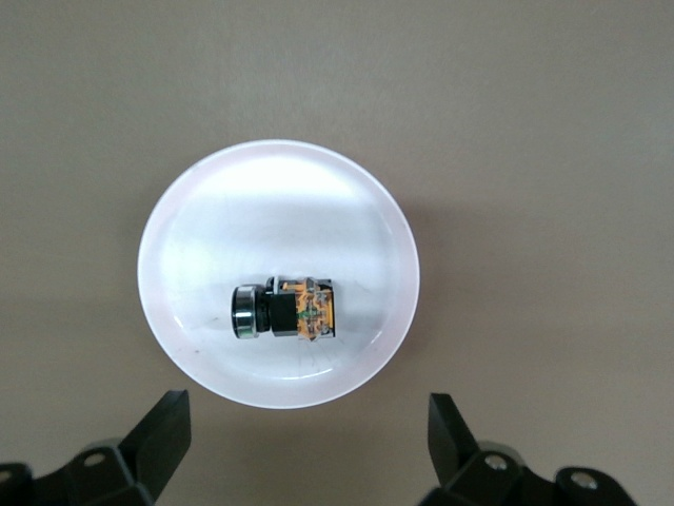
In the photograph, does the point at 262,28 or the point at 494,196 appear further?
the point at 494,196

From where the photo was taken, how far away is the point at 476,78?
26.2 cm

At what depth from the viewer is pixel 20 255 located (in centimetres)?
27.7

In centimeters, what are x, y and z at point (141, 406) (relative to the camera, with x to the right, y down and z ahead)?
(-15.0, 11.5, 30.6)

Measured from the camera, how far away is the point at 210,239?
0.278 m

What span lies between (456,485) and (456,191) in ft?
0.704

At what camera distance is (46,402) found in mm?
303

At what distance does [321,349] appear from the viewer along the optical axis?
299 millimetres

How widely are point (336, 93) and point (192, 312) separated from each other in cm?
17.9

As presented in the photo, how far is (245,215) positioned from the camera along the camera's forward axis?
275 millimetres

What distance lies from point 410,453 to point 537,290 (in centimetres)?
16.1

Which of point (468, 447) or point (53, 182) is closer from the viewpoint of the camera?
point (468, 447)

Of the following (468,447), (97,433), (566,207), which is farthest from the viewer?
(97,433)

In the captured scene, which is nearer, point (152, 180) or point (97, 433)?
point (152, 180)

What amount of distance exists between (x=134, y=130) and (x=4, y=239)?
119 millimetres

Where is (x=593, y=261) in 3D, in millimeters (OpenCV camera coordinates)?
(184, 5, 293)

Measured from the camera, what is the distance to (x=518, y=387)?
1.028 feet

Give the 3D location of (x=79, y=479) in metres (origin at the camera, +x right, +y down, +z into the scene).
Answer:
(-0.063, 0.055, 0.099)

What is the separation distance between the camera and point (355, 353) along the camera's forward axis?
0.298 m

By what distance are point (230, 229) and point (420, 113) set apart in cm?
14.8

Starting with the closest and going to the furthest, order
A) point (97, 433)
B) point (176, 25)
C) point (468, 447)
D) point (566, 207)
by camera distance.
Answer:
point (468, 447)
point (176, 25)
point (566, 207)
point (97, 433)

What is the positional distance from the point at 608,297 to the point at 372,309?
0.176m

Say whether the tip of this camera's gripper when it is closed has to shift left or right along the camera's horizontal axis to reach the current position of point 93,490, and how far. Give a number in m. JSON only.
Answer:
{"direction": "left", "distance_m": 0.047}

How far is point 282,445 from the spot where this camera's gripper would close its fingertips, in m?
0.181

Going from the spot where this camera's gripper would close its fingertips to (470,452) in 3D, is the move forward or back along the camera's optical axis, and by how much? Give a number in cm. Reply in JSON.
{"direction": "back", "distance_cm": 4.9}

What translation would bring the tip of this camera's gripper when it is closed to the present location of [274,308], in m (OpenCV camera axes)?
(-0.031, -0.026, 0.097)

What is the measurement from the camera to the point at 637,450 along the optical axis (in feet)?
1.080
